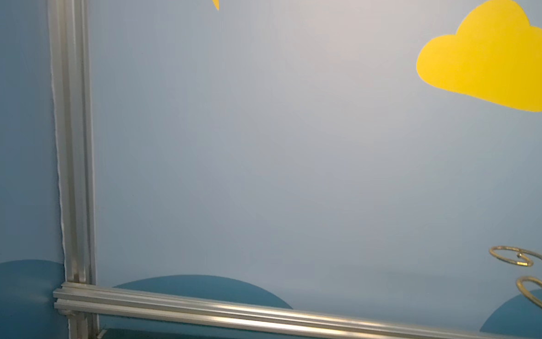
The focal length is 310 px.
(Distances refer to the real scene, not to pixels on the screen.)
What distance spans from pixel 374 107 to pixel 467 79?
0.482 feet

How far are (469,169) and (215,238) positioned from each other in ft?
1.449

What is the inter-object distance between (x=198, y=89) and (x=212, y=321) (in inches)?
13.30

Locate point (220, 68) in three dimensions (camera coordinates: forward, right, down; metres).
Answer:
(0.467, -0.067, -0.128)

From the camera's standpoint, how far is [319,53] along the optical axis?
18.05 inches

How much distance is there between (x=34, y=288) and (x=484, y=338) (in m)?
0.764

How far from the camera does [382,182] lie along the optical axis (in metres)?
0.499

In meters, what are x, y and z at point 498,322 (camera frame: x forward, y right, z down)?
(0.559, 0.473, 0.295)

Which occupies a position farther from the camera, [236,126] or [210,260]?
[210,260]

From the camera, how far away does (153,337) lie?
0.528m

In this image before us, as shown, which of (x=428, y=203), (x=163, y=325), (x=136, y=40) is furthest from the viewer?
(x=163, y=325)

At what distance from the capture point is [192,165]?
499 millimetres

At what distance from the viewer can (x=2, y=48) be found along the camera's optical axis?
41.0 centimetres

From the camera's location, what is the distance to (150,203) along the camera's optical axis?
1.687 ft

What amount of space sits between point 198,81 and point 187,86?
1.8 cm

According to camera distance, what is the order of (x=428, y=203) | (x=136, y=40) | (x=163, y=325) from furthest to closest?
1. (x=163, y=325)
2. (x=428, y=203)
3. (x=136, y=40)

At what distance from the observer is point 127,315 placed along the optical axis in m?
0.496

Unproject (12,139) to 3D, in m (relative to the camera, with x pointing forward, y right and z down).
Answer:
(0.429, -0.311, -0.031)

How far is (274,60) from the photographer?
0.462 m

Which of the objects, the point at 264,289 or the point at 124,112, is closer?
the point at 124,112

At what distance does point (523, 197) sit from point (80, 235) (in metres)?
0.745

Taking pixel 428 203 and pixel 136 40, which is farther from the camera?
pixel 428 203

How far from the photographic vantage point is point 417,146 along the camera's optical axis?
1.587 feet
